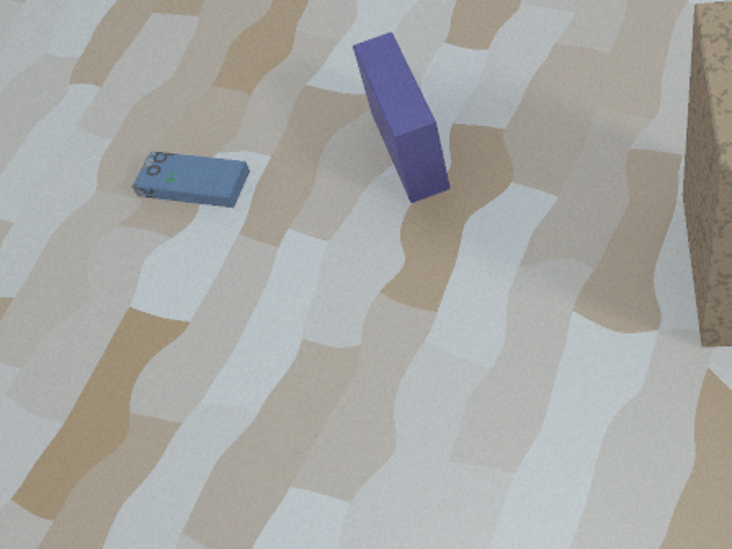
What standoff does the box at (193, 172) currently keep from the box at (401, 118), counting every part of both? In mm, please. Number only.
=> 64
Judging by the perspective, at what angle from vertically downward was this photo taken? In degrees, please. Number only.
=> 37
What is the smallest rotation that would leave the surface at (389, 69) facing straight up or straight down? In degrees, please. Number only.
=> 0
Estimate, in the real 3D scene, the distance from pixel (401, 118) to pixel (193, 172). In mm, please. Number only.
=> 113
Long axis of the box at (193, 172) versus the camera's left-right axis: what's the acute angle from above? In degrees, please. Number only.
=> 17
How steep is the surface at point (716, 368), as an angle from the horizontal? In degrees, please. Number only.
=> 0
